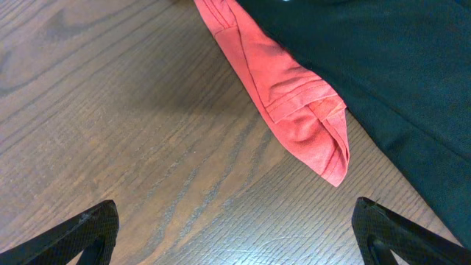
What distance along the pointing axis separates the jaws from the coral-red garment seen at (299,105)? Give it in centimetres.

The approach-axis offset between the TCP and the coral-red garment seen at (299,105) is 13.2 centimetres.

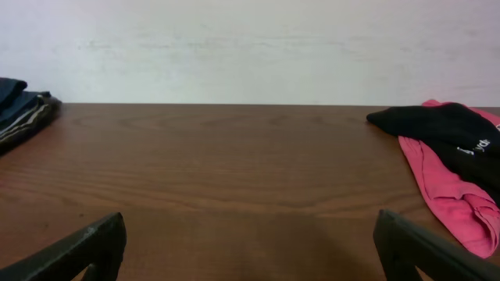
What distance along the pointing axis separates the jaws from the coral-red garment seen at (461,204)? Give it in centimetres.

The approach-axis offset between the TCP and the coral-red garment seen at (461,204) is 17.4 centimetres.

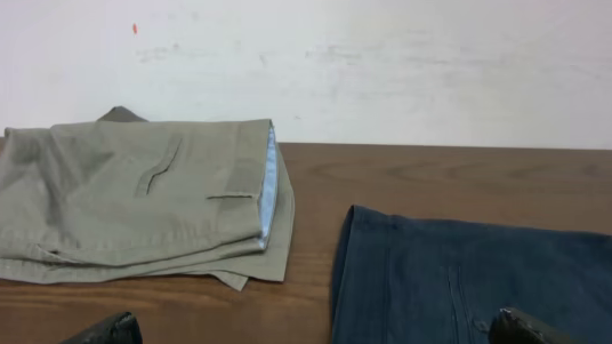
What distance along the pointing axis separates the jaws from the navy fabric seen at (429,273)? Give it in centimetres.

The approach-axis offset between the TCP and the navy fabric seen at (429,273) is 20.8 centimetres.

